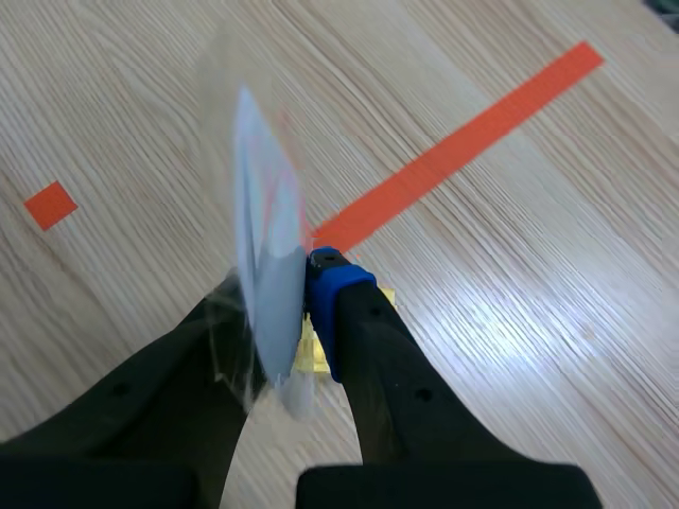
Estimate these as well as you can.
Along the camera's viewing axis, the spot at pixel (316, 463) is 19.6 cm out.
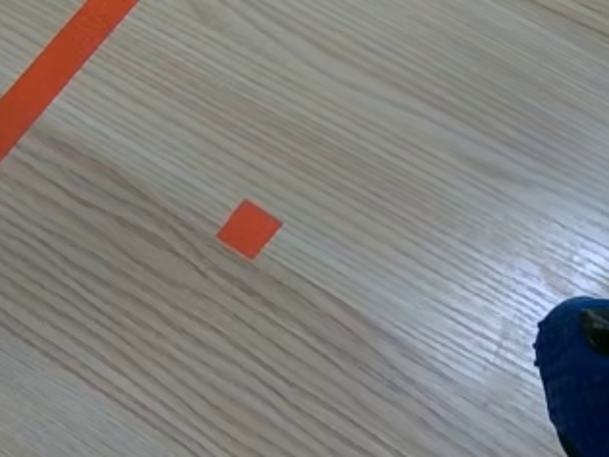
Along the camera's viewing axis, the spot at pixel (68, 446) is 27.7 cm out.
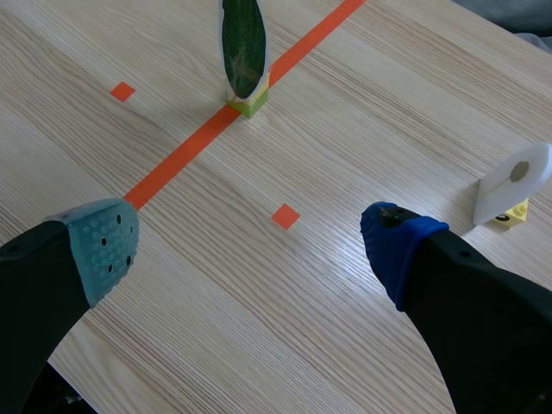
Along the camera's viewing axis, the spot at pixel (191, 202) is 31.6 cm out.
